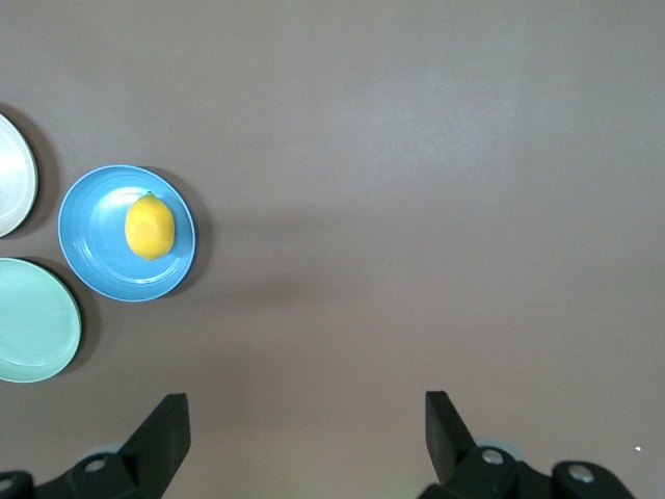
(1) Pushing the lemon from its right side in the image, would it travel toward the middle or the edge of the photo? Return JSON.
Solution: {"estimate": "the edge"}
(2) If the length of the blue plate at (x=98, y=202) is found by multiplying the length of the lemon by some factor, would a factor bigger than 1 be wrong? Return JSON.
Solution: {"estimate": "no"}
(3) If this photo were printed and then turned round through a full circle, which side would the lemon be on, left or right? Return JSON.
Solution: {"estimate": "left"}
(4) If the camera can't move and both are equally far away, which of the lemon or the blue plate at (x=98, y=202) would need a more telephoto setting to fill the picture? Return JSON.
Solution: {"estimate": "the lemon"}
